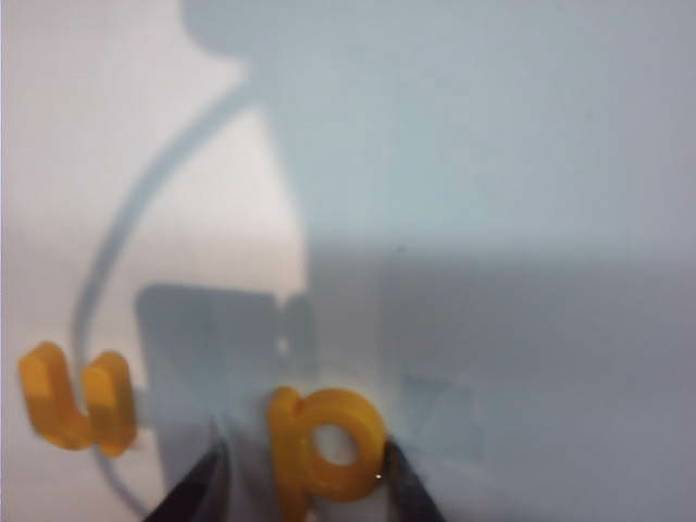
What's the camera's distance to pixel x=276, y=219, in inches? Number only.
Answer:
3.3
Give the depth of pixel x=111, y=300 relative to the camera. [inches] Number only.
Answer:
3.7
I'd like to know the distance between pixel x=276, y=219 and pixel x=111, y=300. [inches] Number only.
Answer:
1.5
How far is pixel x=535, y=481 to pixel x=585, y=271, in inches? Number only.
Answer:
1.7
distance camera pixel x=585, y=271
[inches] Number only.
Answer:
3.1
